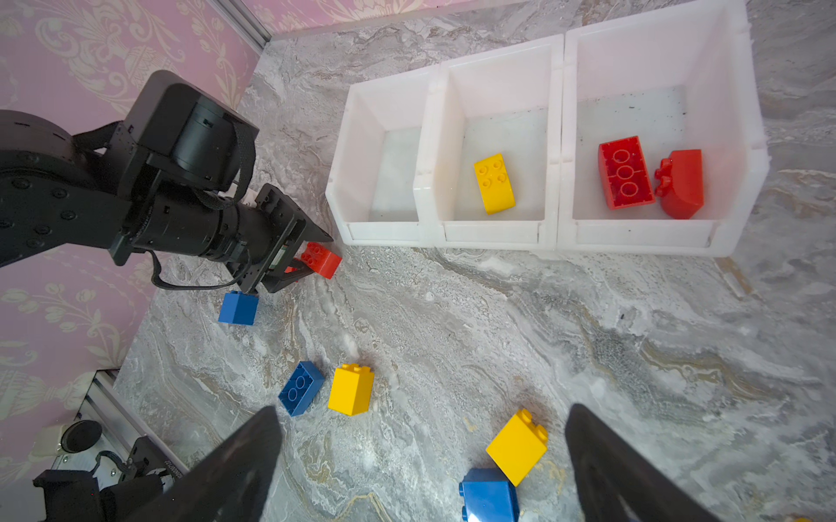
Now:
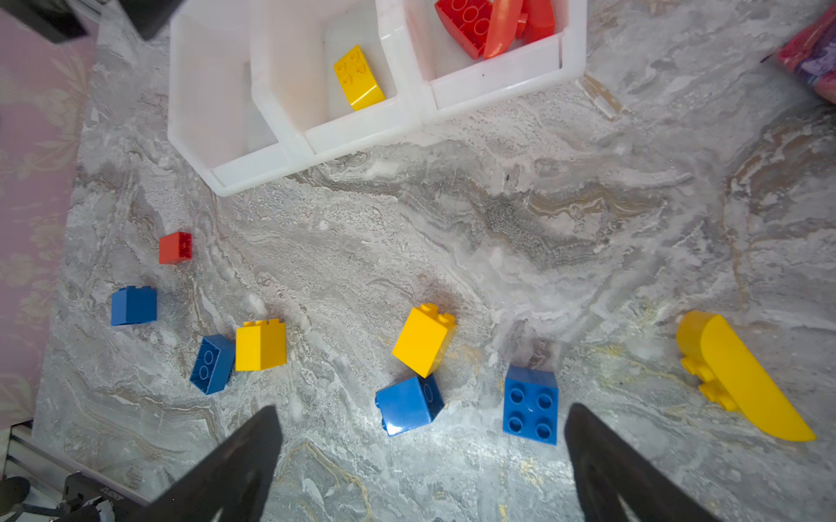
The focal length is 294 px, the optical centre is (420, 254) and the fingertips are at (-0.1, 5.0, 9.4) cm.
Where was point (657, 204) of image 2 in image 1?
[778, 396]
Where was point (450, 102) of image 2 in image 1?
[589, 242]
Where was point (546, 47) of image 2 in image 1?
[698, 227]
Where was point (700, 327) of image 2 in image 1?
out of view
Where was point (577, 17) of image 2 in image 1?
[738, 215]
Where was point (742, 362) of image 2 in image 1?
out of view
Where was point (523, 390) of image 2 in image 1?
out of view
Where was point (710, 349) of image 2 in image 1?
out of view
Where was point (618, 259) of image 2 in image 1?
[727, 436]
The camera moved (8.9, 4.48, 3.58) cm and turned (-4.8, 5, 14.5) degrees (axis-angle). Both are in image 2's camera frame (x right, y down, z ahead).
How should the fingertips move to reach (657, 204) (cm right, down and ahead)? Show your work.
Match in image 1: (778, 396)
Lens distortion: small
With the camera's turn undone = (778, 396) rotated by (4.8, -5, -14.5) degrees = (731, 276)
Parallax in x = 731 - 657 = 74 px
Pixels from centre = 731 - 420 = 311 px
Depth = (focal length × move right - pixels from centre × move ahead) / parallax = (294 × 8.9 - 311 × 3.58) / 74 = (2616.6 - 1113.38) / 74 = 1503.22 / 74 = 20.3 cm
Right of the camera ≈ 16.4 cm
Down from the camera ≈ -3.3 cm
From the fingertips = (right, down, depth) - fingertips = (16.4, -3.3, 20.3) - (-0.1, 5.0, 9.4) = (16.5, -8.3, 10.9) cm
Between the fingers? no
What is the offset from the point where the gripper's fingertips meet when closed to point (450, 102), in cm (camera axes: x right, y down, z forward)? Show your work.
Match in image 1: (589, 242)
Lens distortion: small
With the camera's turn undone = (589, 242) rotated by (4.8, -5, -14.5) degrees = (547, 181)
Parallax in x = 547 - 450 = 97 px
Pixels from centre = 547 - 420 = 127 px
Depth = (focal length × move right - pixels from centre × move ahead) / parallax = (294 × 8.9 - 127 × 3.58) / 97 = (2616.6 - 454.66) / 97 = 2161.94 / 97 = 22.3 cm
Right of the camera ≈ 2.3 cm
Down from the camera ≈ -10.8 cm
From the fingertips = (right, down, depth) - fingertips = (2.3, -10.8, 22.3) - (-0.1, 5.0, 9.4) = (2.4, -15.8, 12.9) cm
Between the fingers? no
